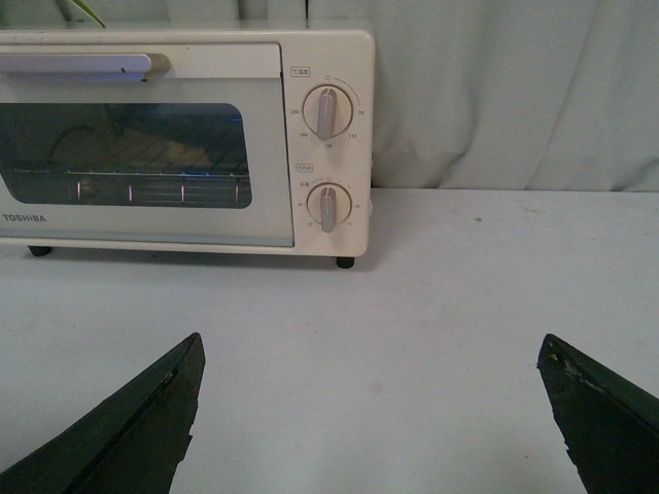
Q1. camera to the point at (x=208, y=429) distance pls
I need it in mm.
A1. Maybe 250 mm.

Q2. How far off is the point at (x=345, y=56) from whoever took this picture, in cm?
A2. I'd estimate 27.5 cm.

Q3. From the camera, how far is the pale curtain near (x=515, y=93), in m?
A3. 0.470 m or so.

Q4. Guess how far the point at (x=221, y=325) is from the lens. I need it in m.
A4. Roughly 0.329 m from the viewpoint.

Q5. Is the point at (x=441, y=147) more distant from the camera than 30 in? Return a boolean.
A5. false

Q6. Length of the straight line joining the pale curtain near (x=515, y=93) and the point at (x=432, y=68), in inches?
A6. That's roughly 4.0 in.

